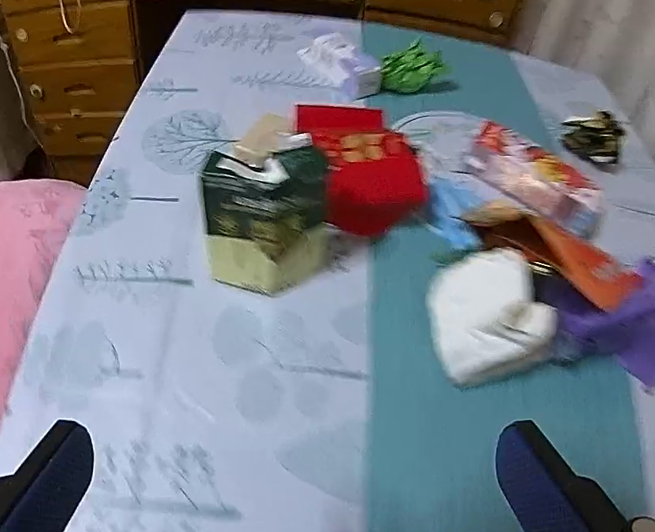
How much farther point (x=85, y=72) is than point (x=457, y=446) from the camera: 0.692m.
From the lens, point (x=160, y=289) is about 0.330m away.
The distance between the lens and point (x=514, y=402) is 0.313m.
